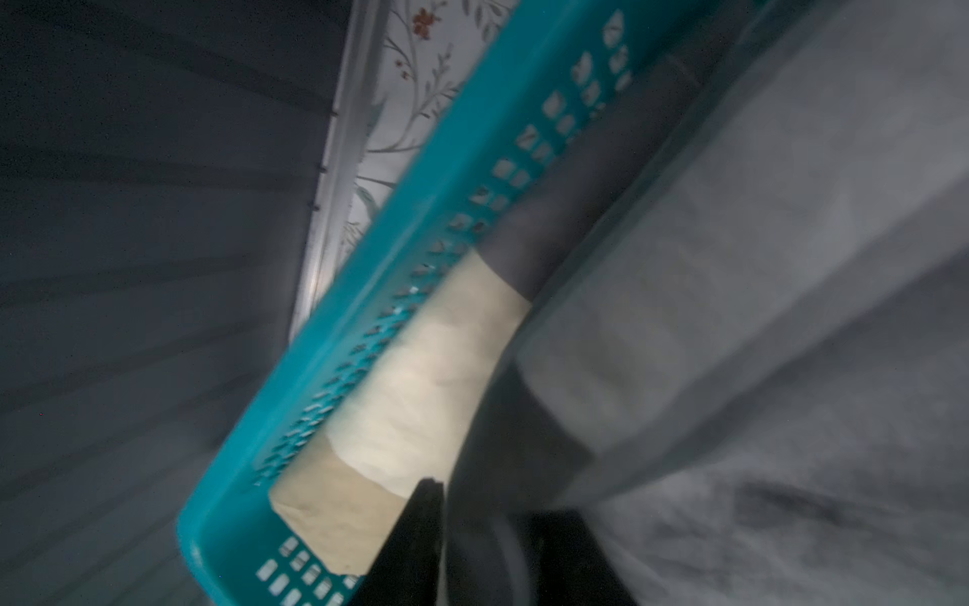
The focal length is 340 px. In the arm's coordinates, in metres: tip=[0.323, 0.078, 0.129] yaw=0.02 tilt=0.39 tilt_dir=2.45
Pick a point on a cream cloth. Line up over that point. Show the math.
Cream cloth: pixel (420, 392)
Where the gripper would land: (517, 412)
Error right in the picture ≈ -0.043 m
Error up in the picture ≈ 0.001 m
Picture right, in the arm's axes = (cos(yaw), sin(yaw)) = (cos(0.02), sin(0.02)) = (1.000, 0.020)
Picture up, in the arm's axes = (-sin(yaw), cos(yaw)) = (-0.020, 1.000)
Move = error right * picture right + error up * picture up = -0.043 * (1.000, 0.020) + 0.001 * (-0.020, 1.000) = (-0.043, 0.000) m
New position = tip + move = (0.323, 0.078) + (-0.043, 0.000) = (0.280, 0.078) m
Length of the move = sqrt((-0.043)^2 + 0.000^2) = 0.043 m
Lined up before moving (within 0.02 m)? 0.043 >= 0.02, so no
